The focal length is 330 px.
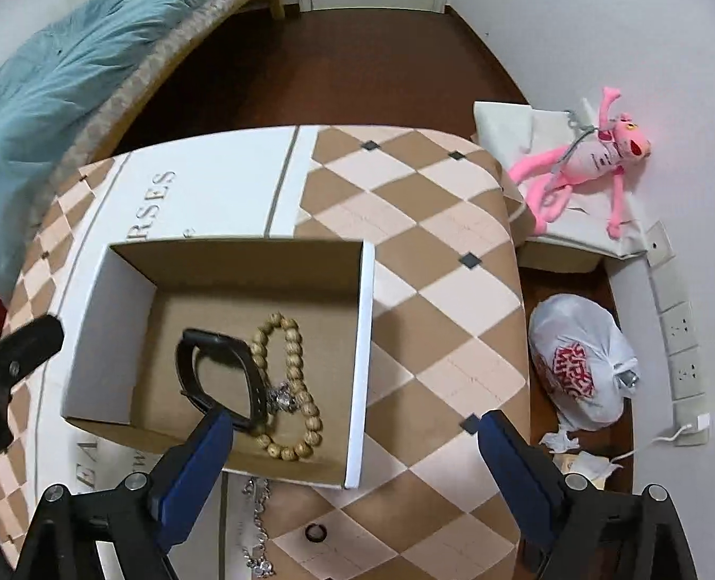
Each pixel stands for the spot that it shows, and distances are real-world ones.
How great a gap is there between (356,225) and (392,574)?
0.256 meters

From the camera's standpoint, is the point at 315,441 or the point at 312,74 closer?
the point at 315,441

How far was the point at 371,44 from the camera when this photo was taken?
126.4 cm

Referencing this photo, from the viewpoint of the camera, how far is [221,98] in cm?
108.5

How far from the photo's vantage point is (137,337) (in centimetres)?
20.8

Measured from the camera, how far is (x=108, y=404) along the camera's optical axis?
6.62 inches

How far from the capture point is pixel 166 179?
0.291 metres

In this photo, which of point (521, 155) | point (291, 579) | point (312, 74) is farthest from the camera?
point (312, 74)

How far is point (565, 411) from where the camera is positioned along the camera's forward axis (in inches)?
21.13

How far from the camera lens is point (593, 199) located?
23.18 inches

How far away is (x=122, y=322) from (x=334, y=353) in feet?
0.513

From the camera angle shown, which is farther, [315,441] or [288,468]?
[315,441]

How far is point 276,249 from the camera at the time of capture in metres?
0.178

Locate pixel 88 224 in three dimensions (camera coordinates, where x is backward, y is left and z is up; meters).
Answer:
(-0.275, 0.304, 0.084)

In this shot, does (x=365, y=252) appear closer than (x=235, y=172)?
Yes

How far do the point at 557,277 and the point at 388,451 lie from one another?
70.2 cm

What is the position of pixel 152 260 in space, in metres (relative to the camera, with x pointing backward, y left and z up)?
(-0.194, 0.141, 0.023)

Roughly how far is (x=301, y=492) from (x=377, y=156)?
0.281 meters

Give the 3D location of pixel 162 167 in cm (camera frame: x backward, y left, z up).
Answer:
(-30.0, 21.5, 14.2)

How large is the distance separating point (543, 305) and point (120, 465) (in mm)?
752

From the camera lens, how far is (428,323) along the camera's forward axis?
221 millimetres

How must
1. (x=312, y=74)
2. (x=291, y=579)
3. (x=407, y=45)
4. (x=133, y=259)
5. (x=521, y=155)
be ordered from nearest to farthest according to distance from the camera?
1. (x=291, y=579)
2. (x=133, y=259)
3. (x=521, y=155)
4. (x=312, y=74)
5. (x=407, y=45)

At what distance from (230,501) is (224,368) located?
3.65 inches
